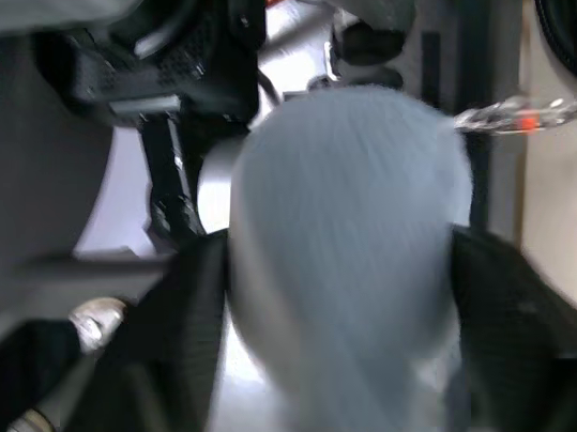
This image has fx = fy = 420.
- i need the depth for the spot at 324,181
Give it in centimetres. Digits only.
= 8.8
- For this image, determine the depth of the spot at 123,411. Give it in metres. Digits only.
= 0.062
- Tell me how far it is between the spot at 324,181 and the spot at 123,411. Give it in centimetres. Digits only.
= 5.5
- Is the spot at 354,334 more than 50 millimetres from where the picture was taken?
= yep
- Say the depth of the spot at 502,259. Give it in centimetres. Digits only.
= 8.0
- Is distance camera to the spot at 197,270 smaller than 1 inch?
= nope
